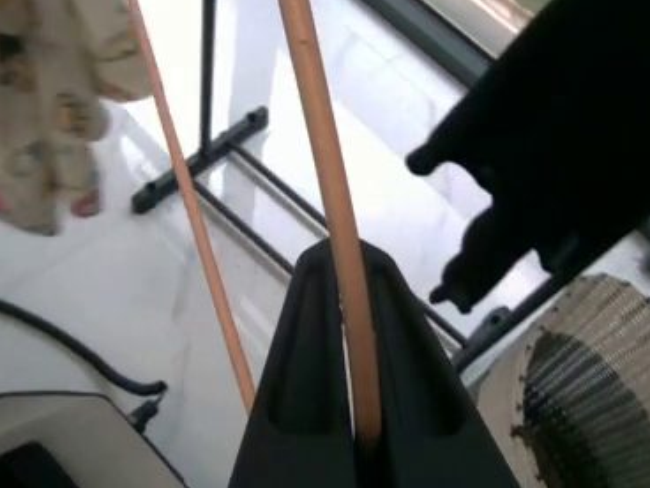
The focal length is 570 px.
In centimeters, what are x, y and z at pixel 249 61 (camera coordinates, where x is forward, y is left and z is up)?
(156.6, 20.8, 49.7)

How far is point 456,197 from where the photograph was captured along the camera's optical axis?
1.454 meters

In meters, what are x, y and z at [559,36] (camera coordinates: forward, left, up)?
(0.561, -0.221, 0.196)

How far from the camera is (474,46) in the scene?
163.4 centimetres

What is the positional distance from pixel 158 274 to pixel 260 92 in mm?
589

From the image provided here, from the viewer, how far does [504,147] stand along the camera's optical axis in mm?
681

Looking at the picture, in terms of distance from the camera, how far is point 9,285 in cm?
109.6

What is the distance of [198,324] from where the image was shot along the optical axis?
1169 millimetres

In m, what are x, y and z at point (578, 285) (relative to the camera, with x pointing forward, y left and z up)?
(0.858, -0.371, -0.062)

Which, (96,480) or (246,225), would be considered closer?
(96,480)

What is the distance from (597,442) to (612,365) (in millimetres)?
172

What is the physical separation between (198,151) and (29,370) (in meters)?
0.599

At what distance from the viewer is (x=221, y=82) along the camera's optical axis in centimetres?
150.9

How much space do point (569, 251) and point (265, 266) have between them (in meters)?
0.664

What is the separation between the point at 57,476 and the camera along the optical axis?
0.710m

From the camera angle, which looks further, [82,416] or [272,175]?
[272,175]

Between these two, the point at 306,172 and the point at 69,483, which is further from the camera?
the point at 306,172

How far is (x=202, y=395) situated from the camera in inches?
43.26

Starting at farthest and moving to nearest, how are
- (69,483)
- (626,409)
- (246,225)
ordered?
(246,225) > (626,409) > (69,483)

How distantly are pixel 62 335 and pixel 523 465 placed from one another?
837 millimetres

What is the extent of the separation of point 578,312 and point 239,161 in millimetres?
835

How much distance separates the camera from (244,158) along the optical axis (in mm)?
1375

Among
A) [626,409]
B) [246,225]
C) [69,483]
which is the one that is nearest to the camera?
[69,483]
